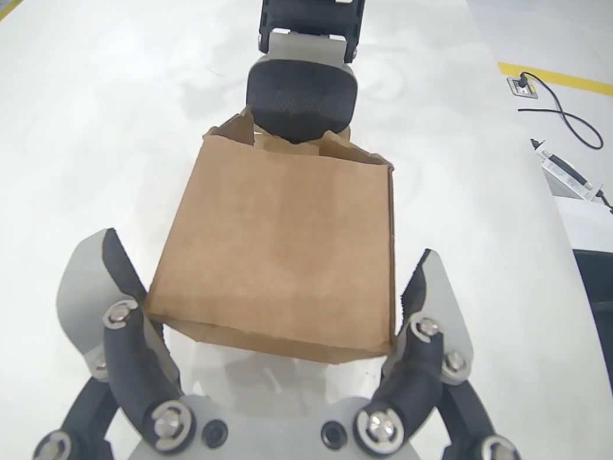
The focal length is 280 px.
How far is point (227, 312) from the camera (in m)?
0.09
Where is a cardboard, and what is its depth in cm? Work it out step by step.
Location: (276, 258)
Edges: (176, 214), (393, 270)
Span in pixels = sqrt((393 - 176)^2 + (270 - 214)^2) = 224 px
Actual span: about 8.4 cm
Depth = focal length * actual span / span in pixels = 280 * 8.4 / 224 = 10.5 cm
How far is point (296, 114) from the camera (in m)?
0.15
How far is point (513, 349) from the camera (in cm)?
16.5
